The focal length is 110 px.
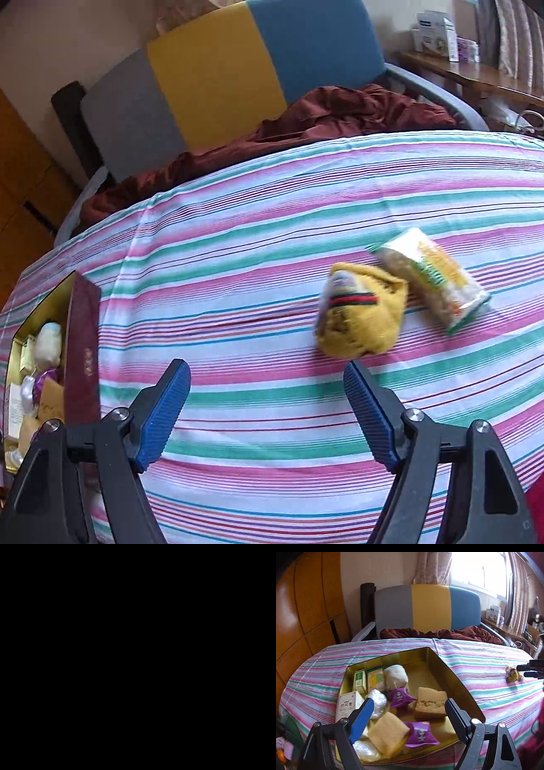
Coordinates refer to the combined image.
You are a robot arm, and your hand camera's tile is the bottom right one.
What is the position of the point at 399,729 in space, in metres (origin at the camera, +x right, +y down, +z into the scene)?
(-0.017, 0.111, 0.143)

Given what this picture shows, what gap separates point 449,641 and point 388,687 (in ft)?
1.21

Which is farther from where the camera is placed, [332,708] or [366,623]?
[366,623]

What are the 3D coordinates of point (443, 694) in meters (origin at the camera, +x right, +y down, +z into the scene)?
(0.073, 0.070, 0.208)

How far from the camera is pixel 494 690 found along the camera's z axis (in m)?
0.23

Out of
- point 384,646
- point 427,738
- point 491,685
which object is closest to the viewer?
point 427,738

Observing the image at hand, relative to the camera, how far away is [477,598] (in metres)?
0.81

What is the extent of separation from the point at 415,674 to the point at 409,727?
17.4cm

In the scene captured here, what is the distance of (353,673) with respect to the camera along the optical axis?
29.7 centimetres

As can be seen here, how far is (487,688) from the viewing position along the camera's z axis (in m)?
0.24

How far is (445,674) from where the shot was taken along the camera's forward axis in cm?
26.5

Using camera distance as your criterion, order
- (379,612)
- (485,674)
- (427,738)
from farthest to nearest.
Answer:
1. (379,612)
2. (485,674)
3. (427,738)

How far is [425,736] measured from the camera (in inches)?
5.17

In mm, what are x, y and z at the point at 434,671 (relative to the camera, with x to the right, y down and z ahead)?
(75, 32, 313)

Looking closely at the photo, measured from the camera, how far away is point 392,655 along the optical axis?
31.8cm

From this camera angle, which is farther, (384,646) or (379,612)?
(379,612)

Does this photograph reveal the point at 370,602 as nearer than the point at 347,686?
No

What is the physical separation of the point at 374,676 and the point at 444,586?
1074 millimetres

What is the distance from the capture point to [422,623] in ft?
3.12

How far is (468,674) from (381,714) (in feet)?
0.90

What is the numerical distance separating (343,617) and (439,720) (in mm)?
1431

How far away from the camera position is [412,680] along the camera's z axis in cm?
29.1

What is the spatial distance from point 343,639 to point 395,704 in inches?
47.49
